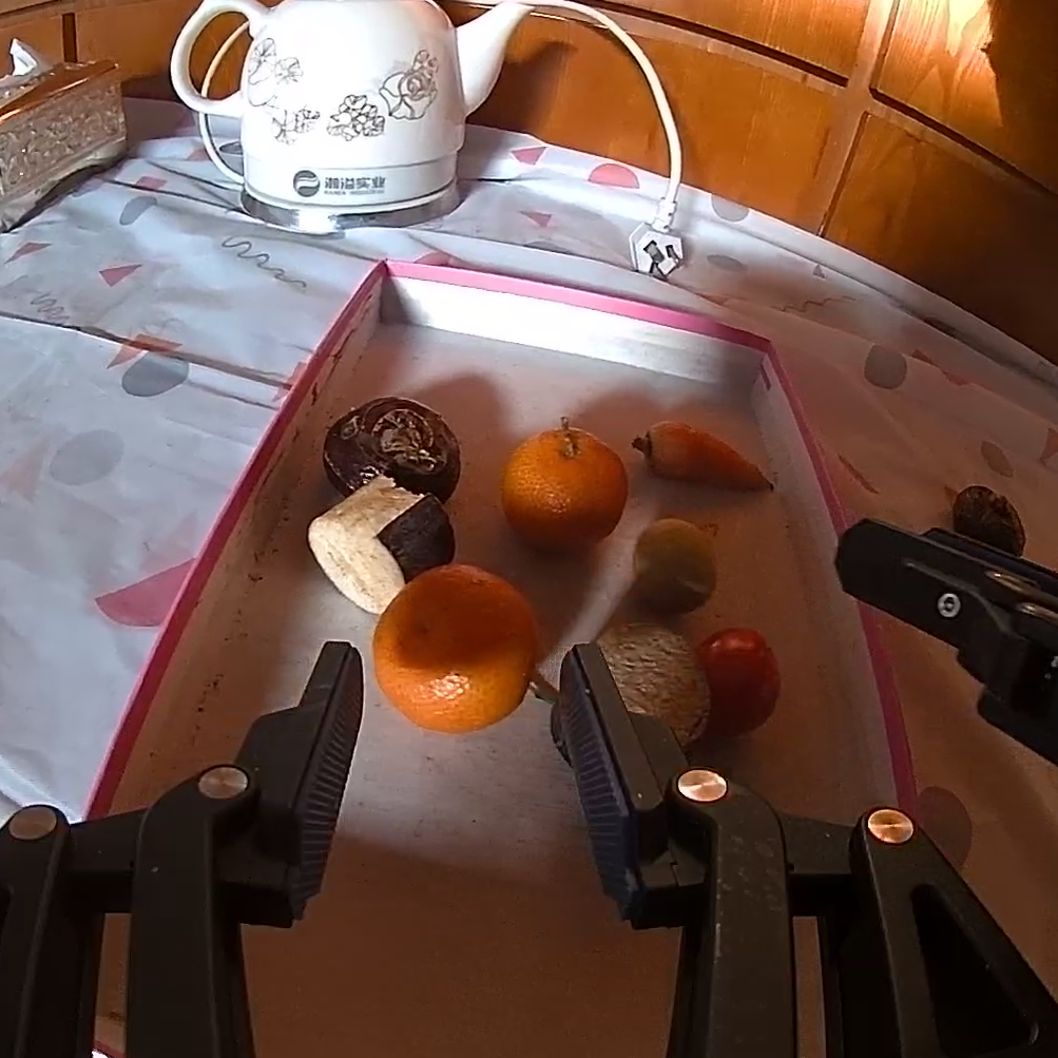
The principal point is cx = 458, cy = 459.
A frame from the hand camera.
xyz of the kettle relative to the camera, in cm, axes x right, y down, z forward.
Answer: (-5.5, -23.2, 31.7)
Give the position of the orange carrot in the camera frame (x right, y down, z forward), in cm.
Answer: (8.1, -1.4, 23.0)
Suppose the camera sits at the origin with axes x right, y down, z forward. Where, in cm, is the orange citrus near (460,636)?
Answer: (0.1, 3.4, 14.5)
